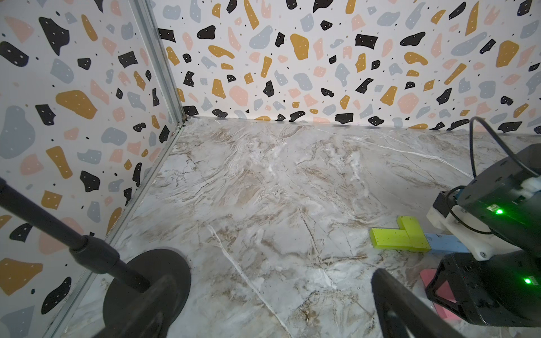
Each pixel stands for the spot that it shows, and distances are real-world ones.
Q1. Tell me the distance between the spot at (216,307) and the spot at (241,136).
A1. I get 36.9 cm.

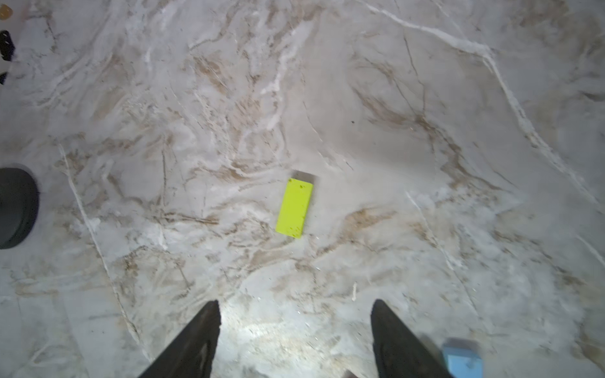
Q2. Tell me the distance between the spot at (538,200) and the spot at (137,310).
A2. I get 47.7 cm.

